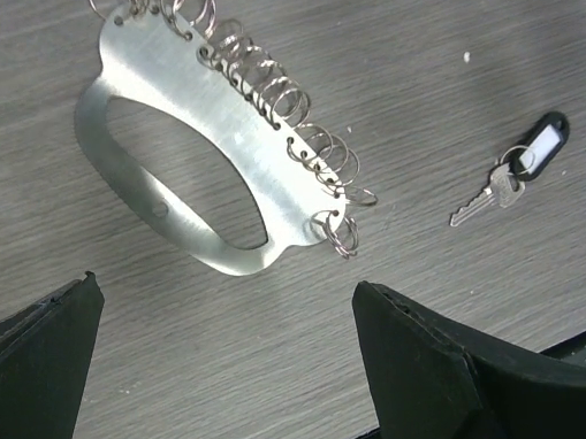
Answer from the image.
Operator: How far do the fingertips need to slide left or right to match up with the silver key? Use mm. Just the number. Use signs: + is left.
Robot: -157
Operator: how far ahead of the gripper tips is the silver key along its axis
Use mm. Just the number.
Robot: 106
